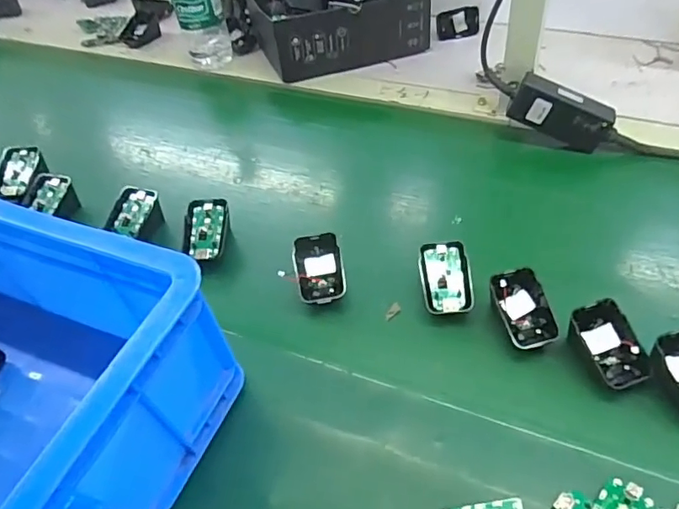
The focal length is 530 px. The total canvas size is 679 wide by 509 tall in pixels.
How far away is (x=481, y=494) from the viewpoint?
0.370 metres

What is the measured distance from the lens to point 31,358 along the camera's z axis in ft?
1.618

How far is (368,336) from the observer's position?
477mm

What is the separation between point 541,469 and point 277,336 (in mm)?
238

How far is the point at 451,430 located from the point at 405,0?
0.618m

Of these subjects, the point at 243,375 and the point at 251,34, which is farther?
the point at 251,34

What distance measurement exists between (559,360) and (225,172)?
44.1 centimetres

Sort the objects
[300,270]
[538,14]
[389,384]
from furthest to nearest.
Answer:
[538,14] → [300,270] → [389,384]

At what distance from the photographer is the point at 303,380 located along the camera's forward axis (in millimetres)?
436

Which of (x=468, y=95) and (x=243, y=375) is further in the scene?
(x=468, y=95)

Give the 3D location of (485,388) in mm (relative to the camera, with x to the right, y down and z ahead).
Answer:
(120, 110, 430)

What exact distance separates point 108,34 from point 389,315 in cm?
78.7

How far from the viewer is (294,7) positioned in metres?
0.777

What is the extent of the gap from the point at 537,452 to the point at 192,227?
0.391 metres

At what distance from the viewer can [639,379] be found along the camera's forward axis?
403 millimetres

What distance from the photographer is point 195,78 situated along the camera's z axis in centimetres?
90.2

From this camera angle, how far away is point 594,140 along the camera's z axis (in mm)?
612

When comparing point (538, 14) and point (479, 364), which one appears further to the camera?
point (538, 14)

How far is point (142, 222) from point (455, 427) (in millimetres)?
390

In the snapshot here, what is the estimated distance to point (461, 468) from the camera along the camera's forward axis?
1.261ft

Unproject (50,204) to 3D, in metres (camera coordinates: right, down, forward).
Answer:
(-0.321, -0.055, 0.619)

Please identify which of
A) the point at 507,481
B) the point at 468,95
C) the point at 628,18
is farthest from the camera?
the point at 628,18

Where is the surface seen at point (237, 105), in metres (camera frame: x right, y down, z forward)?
(-0.171, -0.253, 0.919)
